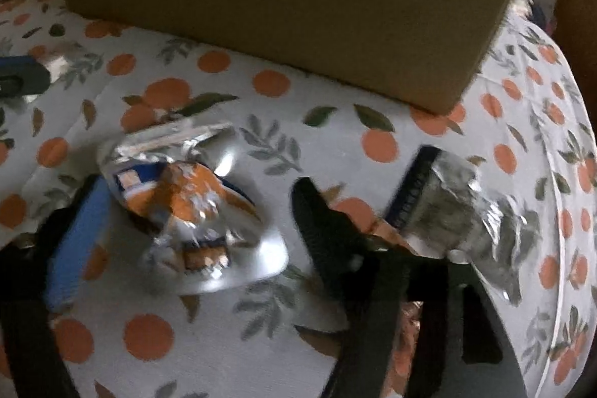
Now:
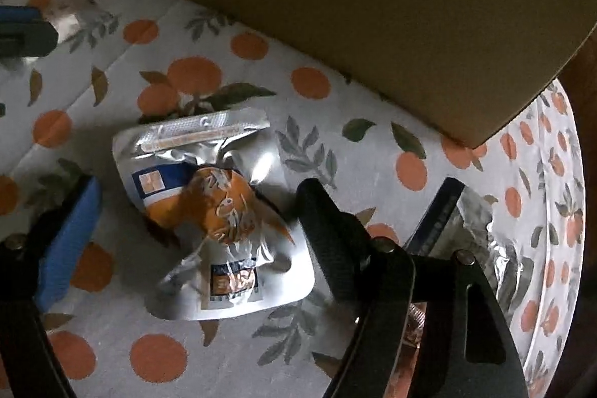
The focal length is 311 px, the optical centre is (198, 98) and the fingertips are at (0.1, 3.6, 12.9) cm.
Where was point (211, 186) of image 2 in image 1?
[177, 175]
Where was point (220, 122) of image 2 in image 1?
[188, 126]
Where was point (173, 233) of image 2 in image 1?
[149, 219]
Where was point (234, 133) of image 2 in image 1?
[200, 134]
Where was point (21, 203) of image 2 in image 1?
[30, 215]
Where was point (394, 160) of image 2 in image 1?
[360, 137]
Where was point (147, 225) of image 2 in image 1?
[130, 218]
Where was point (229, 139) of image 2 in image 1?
[196, 139]
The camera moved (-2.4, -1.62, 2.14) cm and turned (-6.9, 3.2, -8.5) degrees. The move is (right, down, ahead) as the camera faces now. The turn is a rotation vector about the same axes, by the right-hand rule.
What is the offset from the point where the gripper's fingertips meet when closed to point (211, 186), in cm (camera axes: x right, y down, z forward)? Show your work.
In image 1: (177, 175)
Lens distortion: small
Corrected for the turn = (177, 175) rotated by (6.9, -3.2, 8.5) degrees = (152, 132)
Parallax in x = 152 - 211 = -59 px
Pixels from centre = 152 - 198 = -46 px
Depth = (focal length * move right - pixels from centre * move ahead) / parallax = (311 * (-2.4) - (-46) * 2.14) / (-59) = (-746.4 - (-98.44)) / (-59) = -647.96 / (-59) = 11.0 cm
Right of the camera = (x - centre x) * depth / focal length = (211 - 198) * 11.0 / 311 = 0.5 cm
Down from the camera = (y - centre y) * depth / focal length = (186 - 98) * 11.0 / 311 = 3.1 cm
Offset = (right, down, depth) - fingertips = (0.5, 3.1, 11.0) - (0.1, 3.6, 12.9) = (0.4, -0.5, -1.9) cm
Between the fingers? yes
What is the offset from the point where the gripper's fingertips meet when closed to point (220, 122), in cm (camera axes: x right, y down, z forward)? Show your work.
In image 1: (188, 126)
Lens distortion: small
Corrected for the turn = (188, 126) rotated by (6.9, -3.2, 8.5) degrees = (169, 86)
Parallax in x = 169 - 220 = -51 px
Pixels from centre = 169 - 198 = -29 px
Depth = (focal length * move right - pixels from centre * move ahead) / parallax = (311 * (-2.4) - (-29) * 2.14) / (-51) = (-746.4 - (-62.06)) / (-51) = -684.34 / (-51) = 13.4 cm
Right of the camera = (x - centre x) * depth / focal length = (220 - 198) * 13.4 / 311 = 0.9 cm
Down from the camera = (y - centre y) * depth / focal length = (122 - 98) * 13.4 / 311 = 1.0 cm
Offset = (right, down, depth) - fingertips = (0.9, 1.0, 13.4) - (0.1, 3.6, 12.9) = (0.8, -2.6, 0.5) cm
Between the fingers? no
